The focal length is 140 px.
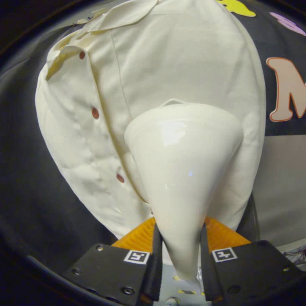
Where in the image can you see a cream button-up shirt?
[162, 68]

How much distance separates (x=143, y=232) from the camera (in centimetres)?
10.1

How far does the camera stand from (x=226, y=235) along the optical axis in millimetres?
78

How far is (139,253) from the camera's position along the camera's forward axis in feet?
0.210

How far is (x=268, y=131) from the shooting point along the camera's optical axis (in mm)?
344

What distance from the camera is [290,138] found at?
7.84 inches

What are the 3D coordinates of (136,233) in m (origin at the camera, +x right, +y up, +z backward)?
(-0.018, -0.079, -0.099)

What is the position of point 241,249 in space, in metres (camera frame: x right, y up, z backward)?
(0.048, -0.069, -0.048)

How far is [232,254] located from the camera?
4.8cm

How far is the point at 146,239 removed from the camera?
0.090 m

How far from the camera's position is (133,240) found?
0.087 m

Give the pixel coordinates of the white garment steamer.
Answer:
(184, 169)
